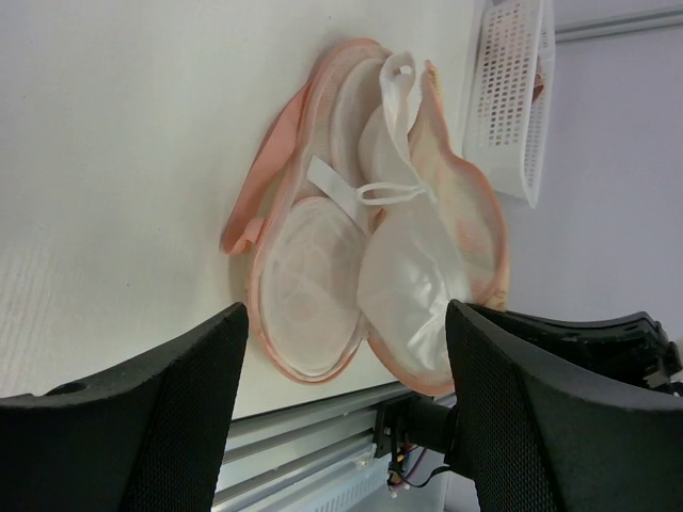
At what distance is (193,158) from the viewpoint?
0.261 metres

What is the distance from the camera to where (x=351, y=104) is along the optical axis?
372mm

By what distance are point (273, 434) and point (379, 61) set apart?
1.142ft

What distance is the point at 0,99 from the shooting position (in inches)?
6.94

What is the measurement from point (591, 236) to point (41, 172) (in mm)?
857

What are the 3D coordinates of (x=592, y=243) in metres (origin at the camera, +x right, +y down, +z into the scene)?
(0.468, -0.027, 0.791)

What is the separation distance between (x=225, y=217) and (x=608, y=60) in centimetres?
88.4

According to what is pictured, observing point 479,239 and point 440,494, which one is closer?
point 479,239

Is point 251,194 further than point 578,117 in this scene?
No

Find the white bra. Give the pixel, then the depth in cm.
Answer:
[406, 268], 30.8 cm

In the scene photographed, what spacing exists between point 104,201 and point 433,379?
0.245m

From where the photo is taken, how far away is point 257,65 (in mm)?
297

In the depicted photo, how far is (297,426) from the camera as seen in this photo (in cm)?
38.9

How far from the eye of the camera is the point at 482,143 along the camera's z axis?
27.19 inches

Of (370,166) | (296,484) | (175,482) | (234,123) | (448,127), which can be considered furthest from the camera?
(448,127)

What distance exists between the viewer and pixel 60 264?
203 mm

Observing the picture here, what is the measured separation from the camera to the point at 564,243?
32.16 inches

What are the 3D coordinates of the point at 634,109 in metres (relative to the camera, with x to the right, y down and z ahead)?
(0.547, -0.284, 0.787)
